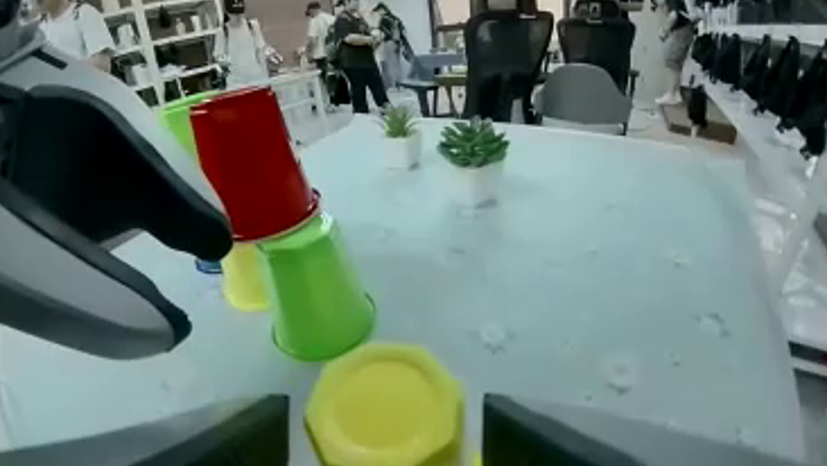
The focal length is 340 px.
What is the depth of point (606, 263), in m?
0.241
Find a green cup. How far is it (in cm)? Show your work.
Location: (321, 306)
Edge pixels: (275, 310), (353, 273)
Size in pixels = sqrt((353 - 275)**2 + (310 - 273)**2) = 86 px
True size ~ 5.0 cm
Depth = focal length * true size / size in pixels = 340 * 5.0 / 86 = 19.8 cm
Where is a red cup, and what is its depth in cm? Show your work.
Location: (245, 148)
Edge pixels: (223, 95), (280, 233)
Size in pixels = sqrt((280 - 223)**2 + (233 - 95)**2) = 149 px
True size ~ 7.8 cm
Depth = focal length * true size / size in pixels = 340 * 7.8 / 149 = 17.8 cm
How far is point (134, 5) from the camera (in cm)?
274.0
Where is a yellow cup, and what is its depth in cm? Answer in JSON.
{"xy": [387, 415], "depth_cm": 8.9}
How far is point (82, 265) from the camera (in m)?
0.073
